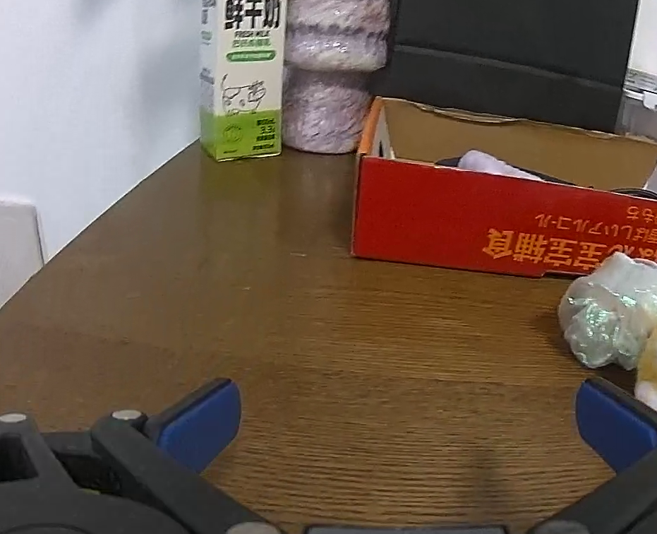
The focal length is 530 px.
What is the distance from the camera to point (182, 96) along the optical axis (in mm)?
674

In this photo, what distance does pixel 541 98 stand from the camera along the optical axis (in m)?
0.50

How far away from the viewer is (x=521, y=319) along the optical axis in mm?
298

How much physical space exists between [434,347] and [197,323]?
0.421 ft

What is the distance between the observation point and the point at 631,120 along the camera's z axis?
1.658ft

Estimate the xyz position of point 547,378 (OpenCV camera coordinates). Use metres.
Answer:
(0.111, 0.058, 0.250)

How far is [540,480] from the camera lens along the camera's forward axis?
19.1 cm

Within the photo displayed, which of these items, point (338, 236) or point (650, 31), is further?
point (650, 31)

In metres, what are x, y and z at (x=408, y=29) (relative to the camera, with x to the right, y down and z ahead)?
(0.076, -0.243, 0.496)

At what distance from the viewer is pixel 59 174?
755 mm

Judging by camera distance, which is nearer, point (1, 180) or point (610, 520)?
point (610, 520)

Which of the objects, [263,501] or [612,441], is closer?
[612,441]

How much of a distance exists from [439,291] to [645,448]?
0.23 meters

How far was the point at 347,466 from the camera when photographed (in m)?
0.20

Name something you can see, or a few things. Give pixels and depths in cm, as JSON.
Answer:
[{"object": "wooden bench", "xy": [284, 347], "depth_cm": 26.7}]

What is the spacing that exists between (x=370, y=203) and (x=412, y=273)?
54 mm

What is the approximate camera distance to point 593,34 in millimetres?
460

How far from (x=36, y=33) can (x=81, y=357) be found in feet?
2.14
